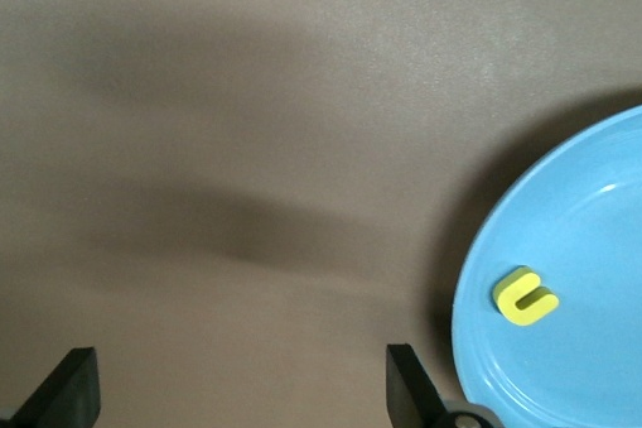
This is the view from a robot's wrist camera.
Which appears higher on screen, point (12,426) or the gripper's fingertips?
the gripper's fingertips
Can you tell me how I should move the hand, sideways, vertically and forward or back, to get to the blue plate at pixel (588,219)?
15.4 centimetres right / 3.2 centimetres up / 6.0 centimetres forward
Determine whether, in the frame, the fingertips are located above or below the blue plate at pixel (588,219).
below
